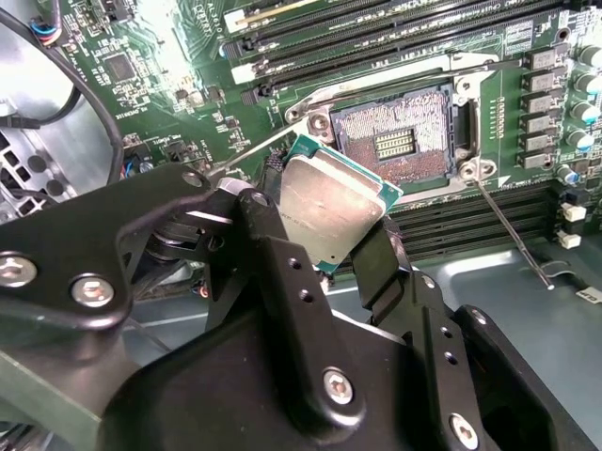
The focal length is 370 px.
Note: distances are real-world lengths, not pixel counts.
need distance pixel 502,263 to pixel 279,202
Tell me briefly.
Answer:
About 16.7 cm, straight-line.
which of pixel 279,202 and pixel 394,361 does the camera see from farther away
Tell me briefly.
Answer:
It's pixel 279,202.
Are the camera and pixel 502,263 less than 20 cm apart? True or false?
Answer:
False
Where along the depth axis is pixel 569,364, counting from the camera? Tell me briefly.
Answer:
Looks like 17.6 cm.
